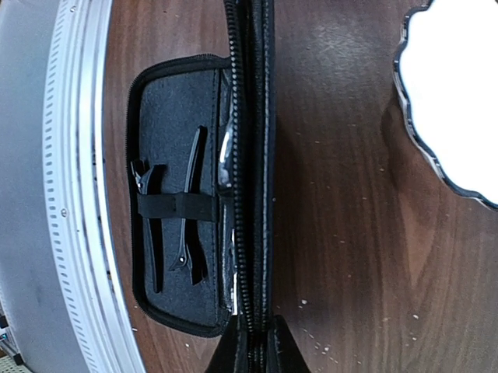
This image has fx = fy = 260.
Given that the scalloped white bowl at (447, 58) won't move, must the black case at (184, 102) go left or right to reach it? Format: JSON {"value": "right"}
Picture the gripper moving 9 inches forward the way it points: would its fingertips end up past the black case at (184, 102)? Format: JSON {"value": true}
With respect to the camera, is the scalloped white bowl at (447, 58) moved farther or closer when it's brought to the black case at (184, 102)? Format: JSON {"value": "farther"}
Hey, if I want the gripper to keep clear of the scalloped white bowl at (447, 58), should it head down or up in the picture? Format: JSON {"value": "down"}
